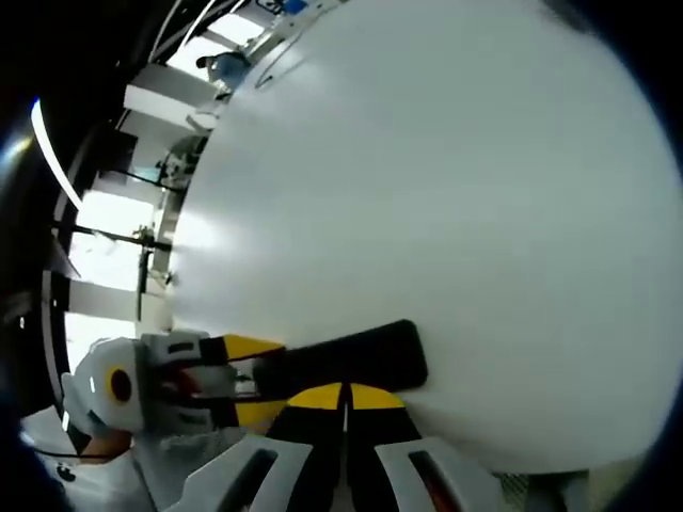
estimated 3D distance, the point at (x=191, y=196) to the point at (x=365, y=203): 26.1 in
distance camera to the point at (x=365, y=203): 6.0 in
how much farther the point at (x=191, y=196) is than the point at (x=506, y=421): 18.9 in
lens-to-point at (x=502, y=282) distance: 3.6 in
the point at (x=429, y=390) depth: 4.0 in
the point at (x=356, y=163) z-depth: 6.6 in
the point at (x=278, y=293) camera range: 7.4 in
